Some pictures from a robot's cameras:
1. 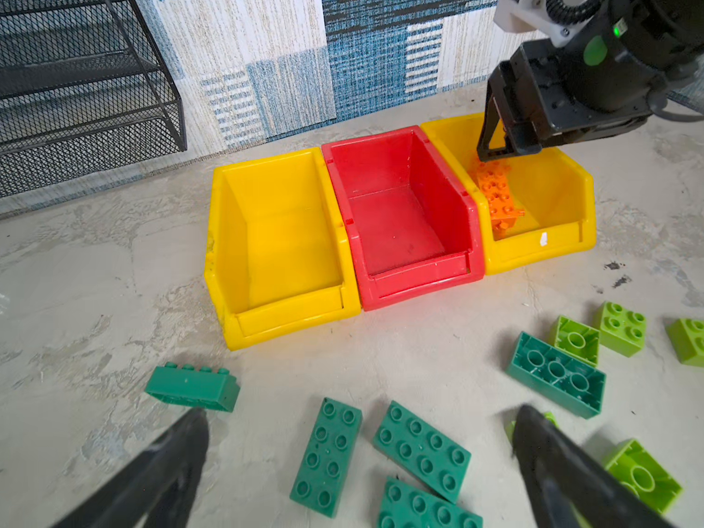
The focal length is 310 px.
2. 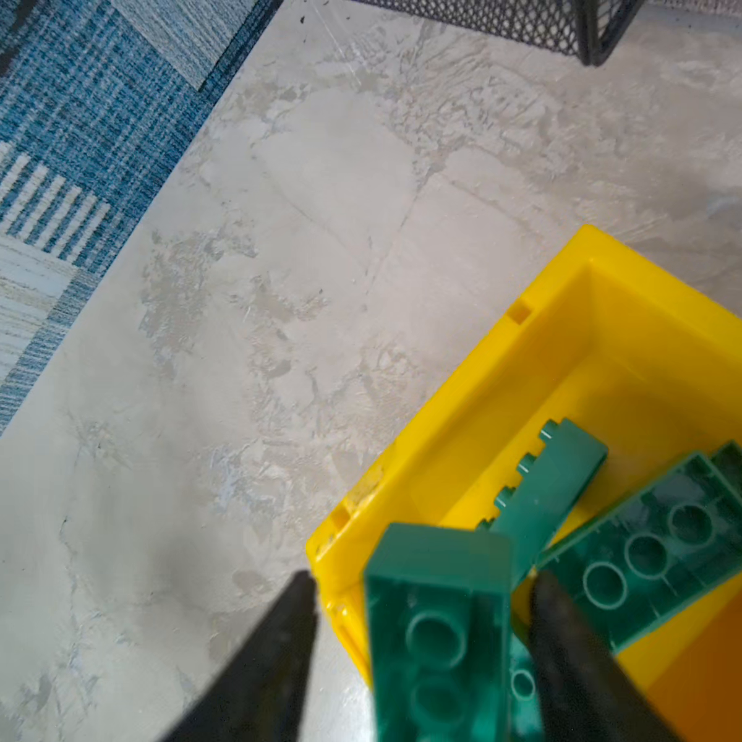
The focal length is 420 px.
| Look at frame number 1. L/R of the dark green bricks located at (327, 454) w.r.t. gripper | left |
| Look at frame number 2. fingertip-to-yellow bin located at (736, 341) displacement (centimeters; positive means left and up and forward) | [-8, 4, 4] |
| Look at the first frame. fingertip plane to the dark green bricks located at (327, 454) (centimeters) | 7 |
